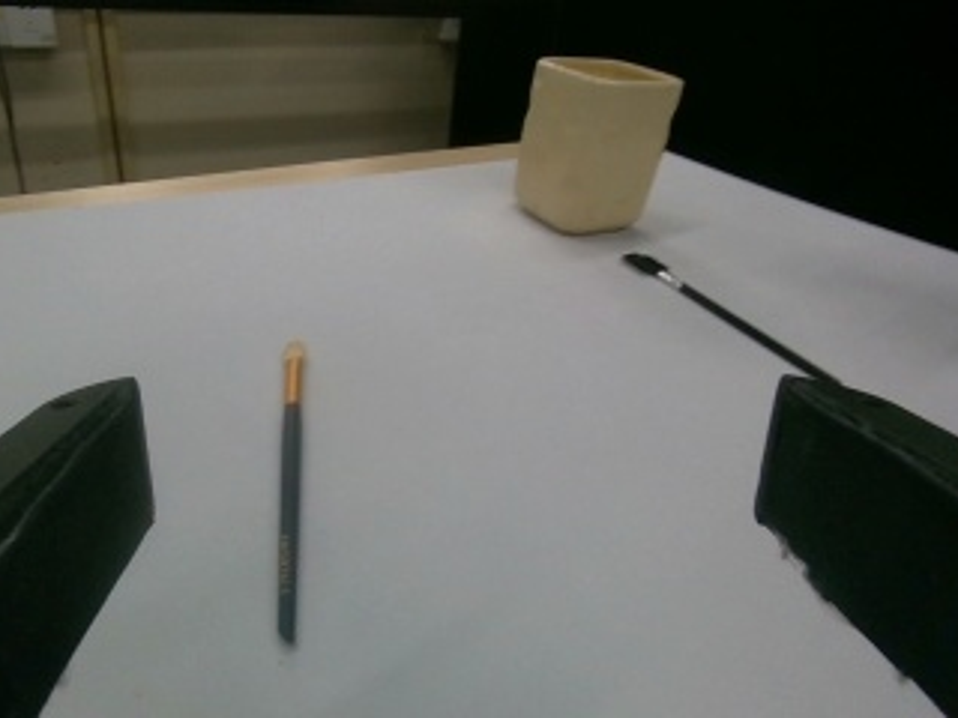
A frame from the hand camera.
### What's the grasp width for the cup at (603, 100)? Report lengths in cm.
Approx. 9.9cm

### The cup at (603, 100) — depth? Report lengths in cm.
Approx. 42.7cm

